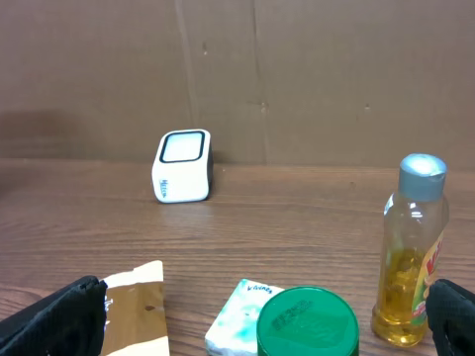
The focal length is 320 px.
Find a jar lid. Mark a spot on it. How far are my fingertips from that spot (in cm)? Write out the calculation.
Where the fingertips would meet: pixel (273, 294), depth ≈ 9.5 cm
Jar lid: pixel (307, 321), depth ≈ 20.8 cm
Ahead = object depth - fingertip depth = 20.8 - 9.5 = 11.3 cm
Right of the fingertips ≈ 2.2 cm
Down from the fingertips ≈ 6.0 cm
Total distance = √(ahead² + right² + down²) = √(11.3² + 2.2² + 6.0²) = 13.0 cm
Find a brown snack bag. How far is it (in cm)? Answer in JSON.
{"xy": [135, 336], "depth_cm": 22.5}
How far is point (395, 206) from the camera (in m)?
0.239
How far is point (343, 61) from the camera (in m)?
0.545
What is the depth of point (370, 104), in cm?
56.4
